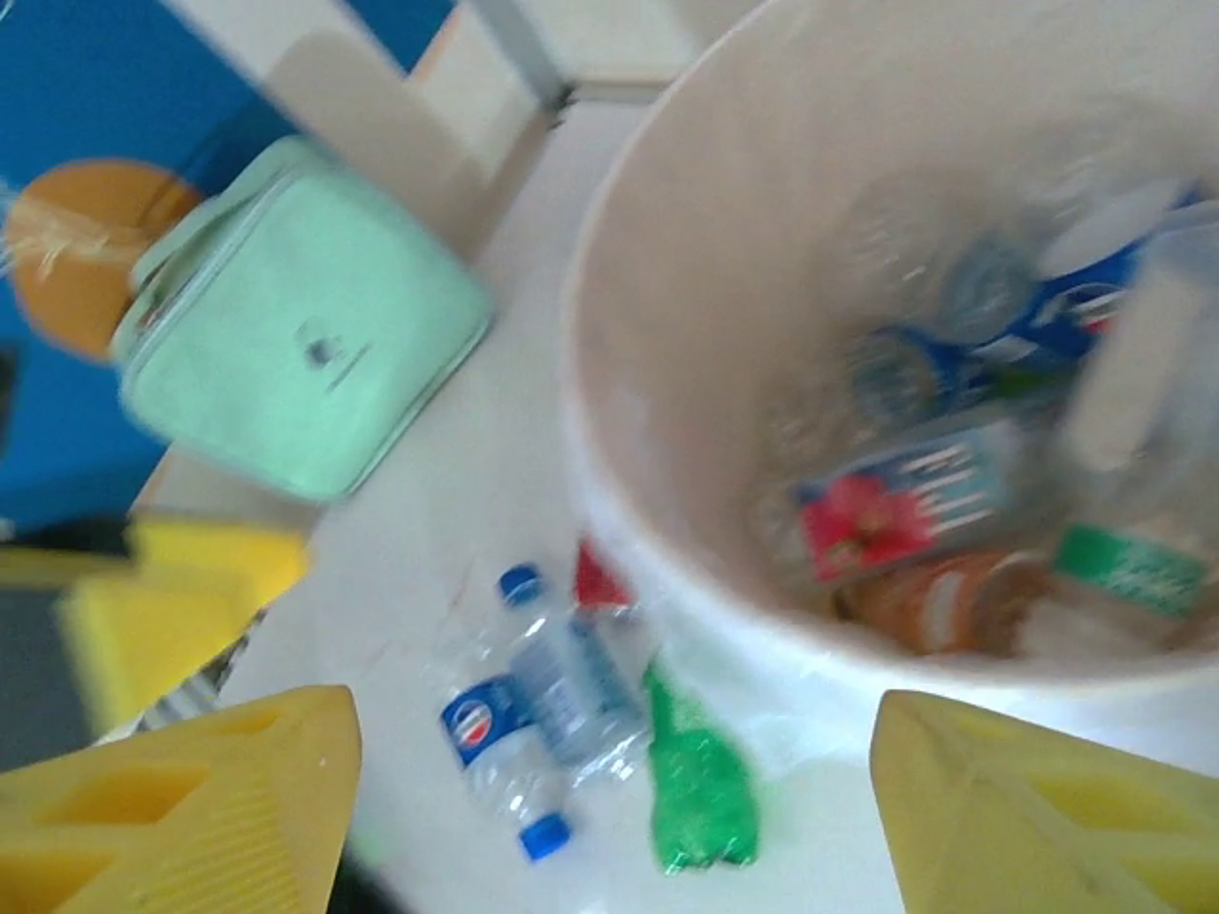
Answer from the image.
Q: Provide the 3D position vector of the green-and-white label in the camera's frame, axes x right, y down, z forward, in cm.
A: 17.6, 3.9, 23.4
